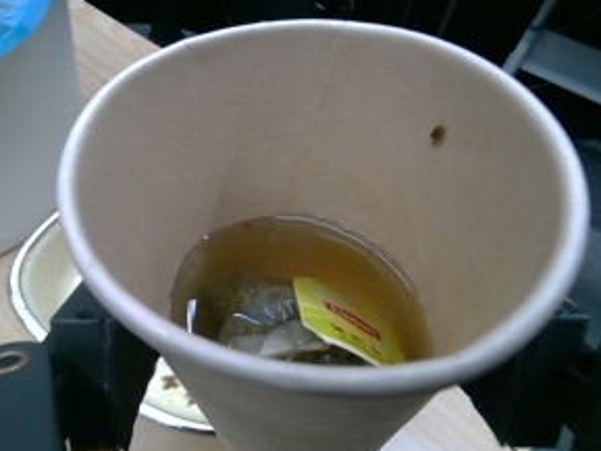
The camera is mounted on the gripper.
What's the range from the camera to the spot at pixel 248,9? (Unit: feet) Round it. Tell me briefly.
6 ft, roughly.
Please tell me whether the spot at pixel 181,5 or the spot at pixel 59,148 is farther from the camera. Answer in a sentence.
The spot at pixel 181,5 is farther.
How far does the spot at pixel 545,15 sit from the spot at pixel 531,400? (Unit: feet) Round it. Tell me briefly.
About 6 ft apart.
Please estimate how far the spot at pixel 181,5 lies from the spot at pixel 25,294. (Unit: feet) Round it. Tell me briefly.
Roughly 6 ft in a straight line.
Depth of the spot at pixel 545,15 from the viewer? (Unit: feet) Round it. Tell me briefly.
Somewhere near 5 ft.
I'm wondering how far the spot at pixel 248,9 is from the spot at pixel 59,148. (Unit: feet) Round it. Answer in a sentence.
It's about 5 ft.
